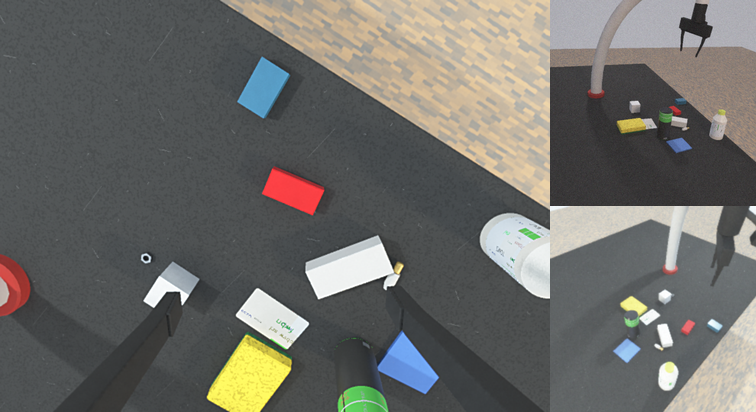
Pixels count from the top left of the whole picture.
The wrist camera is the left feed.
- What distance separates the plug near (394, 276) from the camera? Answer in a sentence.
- The plug near (394, 276) has a depth from the camera of 0.437 m.
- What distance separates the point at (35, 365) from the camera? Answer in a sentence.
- The point at (35, 365) has a depth from the camera of 0.552 m.
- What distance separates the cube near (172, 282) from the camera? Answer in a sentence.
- The cube near (172, 282) has a depth from the camera of 0.440 m.
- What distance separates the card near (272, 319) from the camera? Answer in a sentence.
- The card near (272, 319) has a depth from the camera of 0.484 m.
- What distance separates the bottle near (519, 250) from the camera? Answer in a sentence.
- The bottle near (519, 250) has a depth from the camera of 0.348 m.
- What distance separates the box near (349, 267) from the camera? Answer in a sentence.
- The box near (349, 267) has a depth from the camera of 0.422 m.
